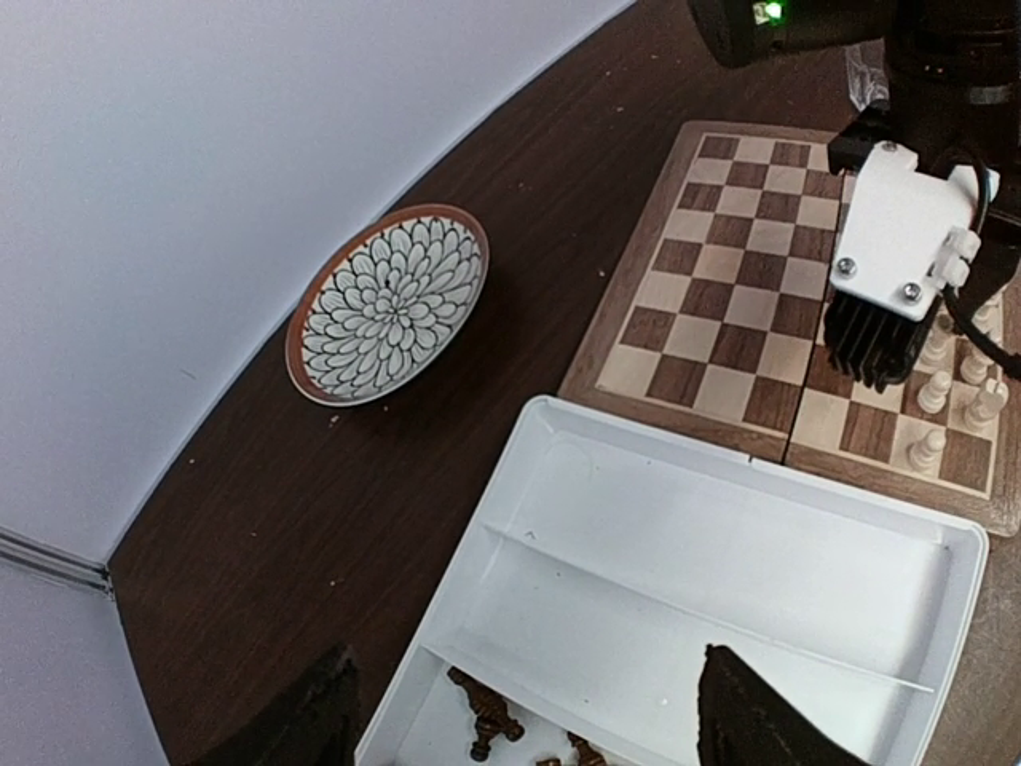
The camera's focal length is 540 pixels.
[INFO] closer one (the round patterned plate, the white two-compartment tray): the white two-compartment tray
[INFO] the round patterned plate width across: 20.5 centimeters
